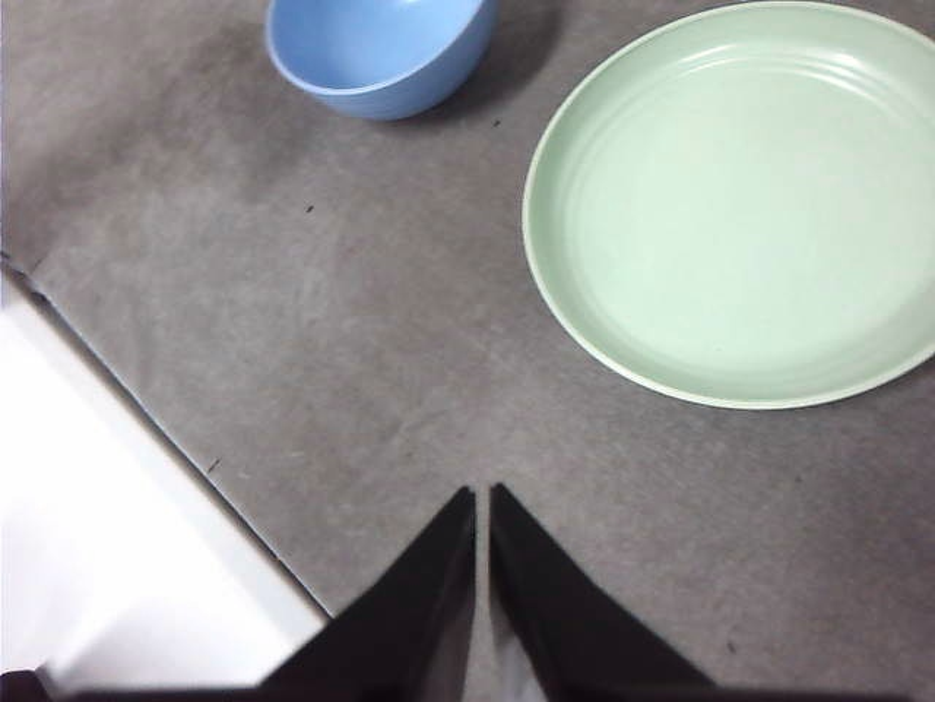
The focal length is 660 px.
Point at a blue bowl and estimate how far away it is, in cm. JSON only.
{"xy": [382, 51], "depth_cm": 41.4}
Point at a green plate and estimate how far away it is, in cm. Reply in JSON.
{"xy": [738, 199], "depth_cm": 31.5}
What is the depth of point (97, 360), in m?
0.409
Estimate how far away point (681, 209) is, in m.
0.322
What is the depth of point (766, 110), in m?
0.325
